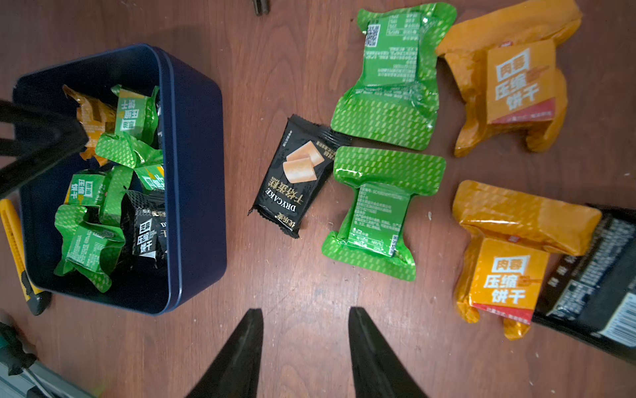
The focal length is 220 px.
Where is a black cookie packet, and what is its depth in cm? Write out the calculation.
Location: (301, 166)
Endpoints: (272, 221), (322, 125)
Size in pixels = √((322 - 272)² + (221 - 125)²) = 108 px
Real size ≈ 8.0 cm
Depth = focal length × real size / size in pixels = 220 × 8.0 / 108 = 16.3 cm
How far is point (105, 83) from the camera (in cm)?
20.5
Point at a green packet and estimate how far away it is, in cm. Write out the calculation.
Location: (387, 176)
Endpoints: (361, 267), (393, 151)
Size in pixels = √((393 - 361)² + (267 - 151)²) = 120 px
Real size ≈ 7.7 cm
Depth = focal length × real size / size in pixels = 220 × 7.7 / 120 = 14.1 cm
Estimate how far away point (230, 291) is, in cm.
21.4
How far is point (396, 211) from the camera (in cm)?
14.7
